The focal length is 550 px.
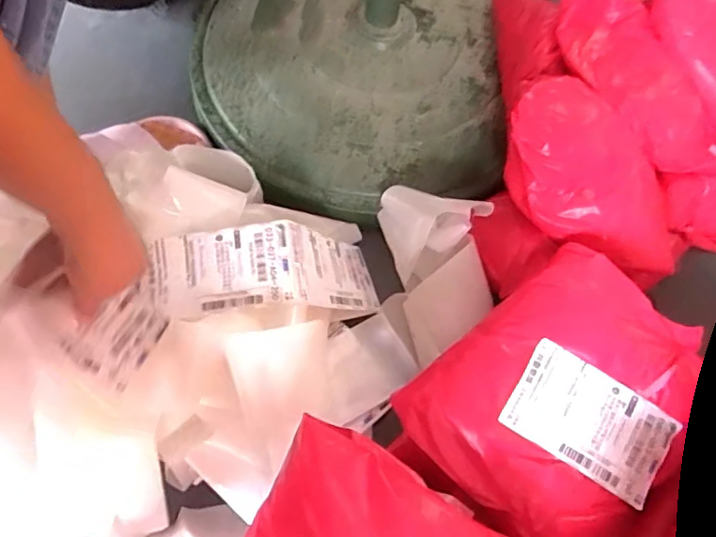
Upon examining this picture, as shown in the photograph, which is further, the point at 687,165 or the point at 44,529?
the point at 687,165

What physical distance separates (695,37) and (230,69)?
0.476 meters

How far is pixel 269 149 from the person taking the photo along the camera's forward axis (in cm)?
59.4

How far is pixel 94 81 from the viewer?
73.4cm

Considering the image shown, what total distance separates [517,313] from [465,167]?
20.1 cm

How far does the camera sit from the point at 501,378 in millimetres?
429

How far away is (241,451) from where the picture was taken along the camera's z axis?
44.7cm

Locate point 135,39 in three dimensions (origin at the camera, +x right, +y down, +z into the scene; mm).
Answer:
(-293, -301, 722)

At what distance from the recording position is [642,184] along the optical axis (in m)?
0.515

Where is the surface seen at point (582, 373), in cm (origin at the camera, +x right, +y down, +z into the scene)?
(17.7, 8.3, 43.2)

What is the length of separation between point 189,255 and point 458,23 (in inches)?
16.43

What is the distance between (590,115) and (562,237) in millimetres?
114

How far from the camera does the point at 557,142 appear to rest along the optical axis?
0.493 metres

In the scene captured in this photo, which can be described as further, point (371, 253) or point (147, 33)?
point (147, 33)

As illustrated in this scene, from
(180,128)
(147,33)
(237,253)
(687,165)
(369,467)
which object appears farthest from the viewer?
(147,33)

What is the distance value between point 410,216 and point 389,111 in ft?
0.440

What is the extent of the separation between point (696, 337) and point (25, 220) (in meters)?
0.584

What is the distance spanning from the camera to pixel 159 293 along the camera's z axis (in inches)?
18.77

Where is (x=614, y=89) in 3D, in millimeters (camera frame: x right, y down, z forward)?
(247, -172, 528)

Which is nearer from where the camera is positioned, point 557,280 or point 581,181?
point 557,280

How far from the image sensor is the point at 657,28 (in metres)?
0.532

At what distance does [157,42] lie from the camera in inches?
28.52

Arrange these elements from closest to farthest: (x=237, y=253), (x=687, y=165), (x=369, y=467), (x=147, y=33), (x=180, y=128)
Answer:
(x=369, y=467) → (x=237, y=253) → (x=687, y=165) → (x=180, y=128) → (x=147, y=33)
